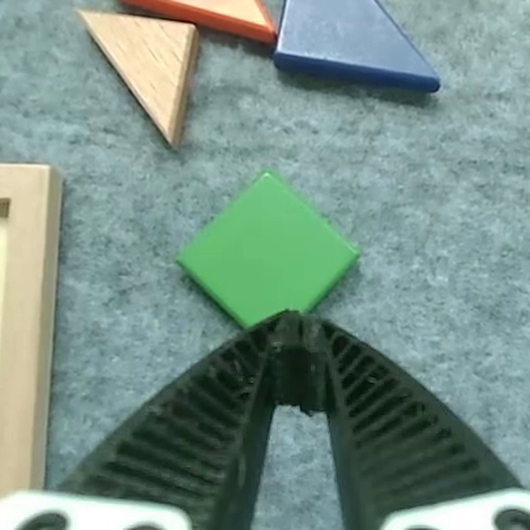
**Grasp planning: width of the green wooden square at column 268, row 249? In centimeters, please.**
3.5 cm.

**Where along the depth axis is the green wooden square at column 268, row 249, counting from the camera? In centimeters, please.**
15.7 cm.

